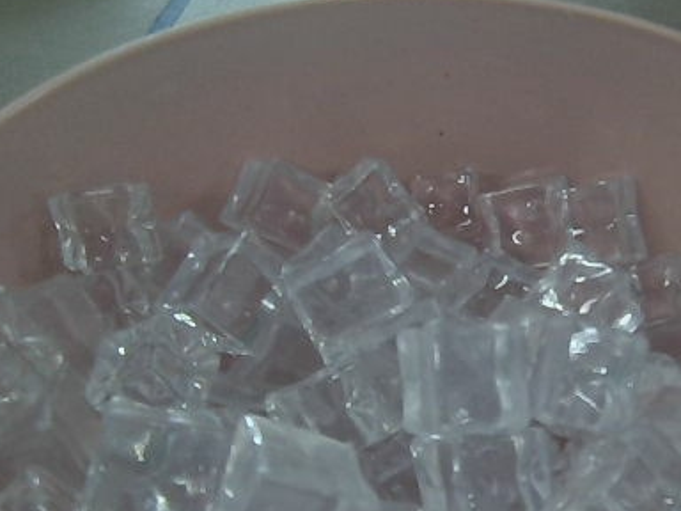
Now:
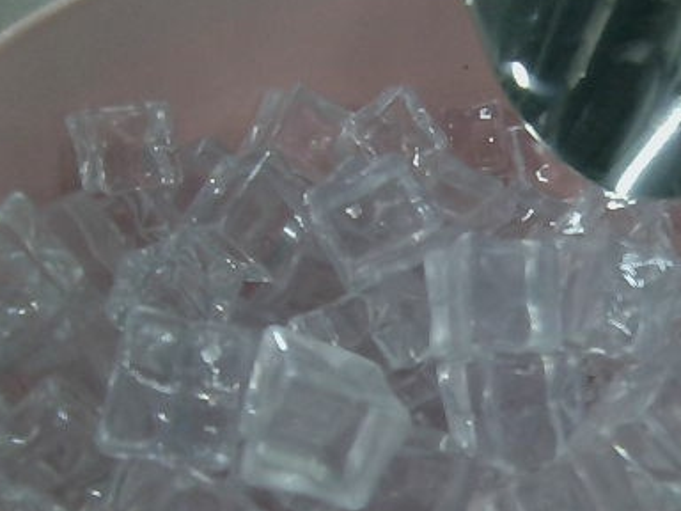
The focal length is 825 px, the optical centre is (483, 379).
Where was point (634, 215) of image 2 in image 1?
[604, 284]
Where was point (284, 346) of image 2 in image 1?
[258, 439]
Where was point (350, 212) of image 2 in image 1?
[326, 286]
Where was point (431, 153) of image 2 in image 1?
[407, 223]
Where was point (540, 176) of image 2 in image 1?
[515, 239]
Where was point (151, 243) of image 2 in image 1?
[131, 323]
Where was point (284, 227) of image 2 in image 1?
[263, 300]
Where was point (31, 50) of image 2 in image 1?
[13, 136]
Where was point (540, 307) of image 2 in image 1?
[509, 384]
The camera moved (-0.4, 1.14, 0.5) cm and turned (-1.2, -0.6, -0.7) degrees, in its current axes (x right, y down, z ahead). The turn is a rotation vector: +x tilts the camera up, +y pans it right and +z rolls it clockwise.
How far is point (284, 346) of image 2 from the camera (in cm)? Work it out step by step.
Same point in image 1: (258, 439)
Lens distortion: small
With the camera's turn undone = (258, 439) rotated by (1.2, 0.6, 0.7) degrees = (267, 419)
Parallax in y = 419 - 346 = 73 px
Pixels from centre = 419 - 379 = 40 px
Depth = (focal length · move down - pixels from centre · move ahead) / parallax = (825 · 1.14 - 40 · 0.5) / 73 = (940.5 - 20) / 73 = 920.5 / 73 = 12.6 cm
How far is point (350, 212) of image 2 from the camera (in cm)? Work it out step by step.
Same point in image 1: (326, 286)
Lens distortion: small
With the camera's turn undone = (326, 286) rotated by (1.2, 0.6, 0.7) degrees = (336, 267)
Parallax in y = 267 - 212 = 55 px
Pixels from centre = 267 - 379 = -112 px
Depth = (focal length · move down - pixels from centre · move ahead) / parallax = (825 · 1.14 - (-112) · 0.5) / 55 = (940.5 - (-56)) / 55 = 996.5 / 55 = 18.1 cm
